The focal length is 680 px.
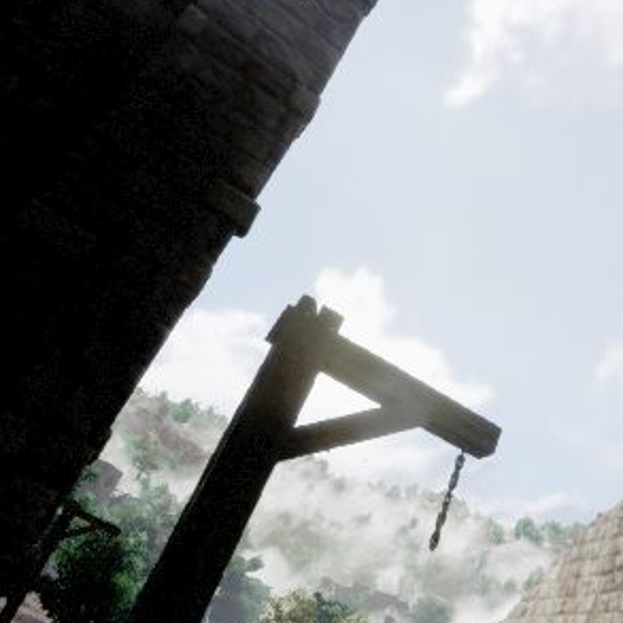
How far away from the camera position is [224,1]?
6.38m

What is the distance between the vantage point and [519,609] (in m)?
20.4

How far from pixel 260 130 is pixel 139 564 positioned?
136 feet

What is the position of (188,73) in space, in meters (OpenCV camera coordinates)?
(-0.98, -2.01, 6.00)

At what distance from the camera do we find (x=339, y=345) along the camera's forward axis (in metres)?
4.04

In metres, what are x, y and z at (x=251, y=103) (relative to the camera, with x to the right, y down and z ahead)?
(-0.47, -1.83, 6.16)

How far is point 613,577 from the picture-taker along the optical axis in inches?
634

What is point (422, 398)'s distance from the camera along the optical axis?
4096 mm

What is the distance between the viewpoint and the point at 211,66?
20.0 feet

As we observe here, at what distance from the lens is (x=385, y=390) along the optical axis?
4.04m

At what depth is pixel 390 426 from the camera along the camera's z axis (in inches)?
157

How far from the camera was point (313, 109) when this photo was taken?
6371 mm

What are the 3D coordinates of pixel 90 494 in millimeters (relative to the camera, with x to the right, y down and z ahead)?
(-16975, 14611, 57848)
